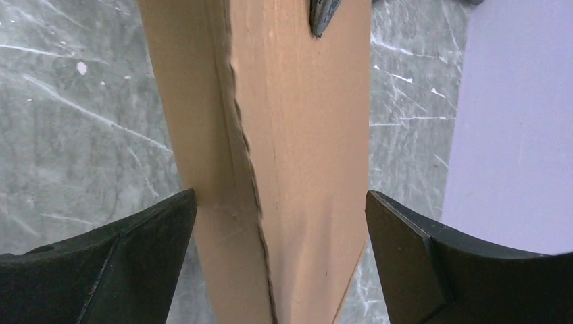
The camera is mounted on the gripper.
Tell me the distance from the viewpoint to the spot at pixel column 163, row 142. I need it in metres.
0.245 m
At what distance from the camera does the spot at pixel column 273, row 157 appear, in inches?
5.2 in
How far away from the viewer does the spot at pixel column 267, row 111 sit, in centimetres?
12.4 cm
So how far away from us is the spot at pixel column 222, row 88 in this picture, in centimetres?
11.0 cm
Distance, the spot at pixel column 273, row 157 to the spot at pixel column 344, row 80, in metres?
0.107 m
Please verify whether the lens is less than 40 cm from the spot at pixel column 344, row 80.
Yep
